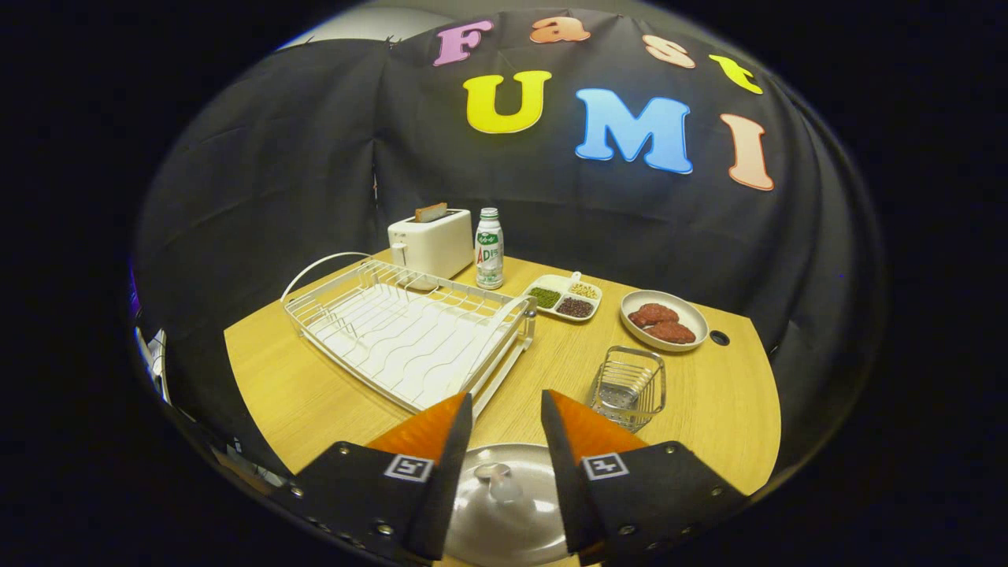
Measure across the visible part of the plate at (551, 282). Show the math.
Physical size ≈ 15.4 cm
Edges: (531, 282), (598, 304)
Apparent size = √((598 - 531)² + (304 - 282)²) = 71 px
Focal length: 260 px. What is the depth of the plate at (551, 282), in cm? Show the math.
Depth = focal length · physical size / apparent size = 260 · 15.4 / 71 = 56.4 cm
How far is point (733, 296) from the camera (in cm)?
56.6
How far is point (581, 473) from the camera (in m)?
0.063
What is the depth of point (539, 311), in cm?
49.1
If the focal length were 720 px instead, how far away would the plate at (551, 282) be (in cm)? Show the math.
Depth = focal length · physical size / apparent size = 720 · 15.4 / 71 = 156.2 cm
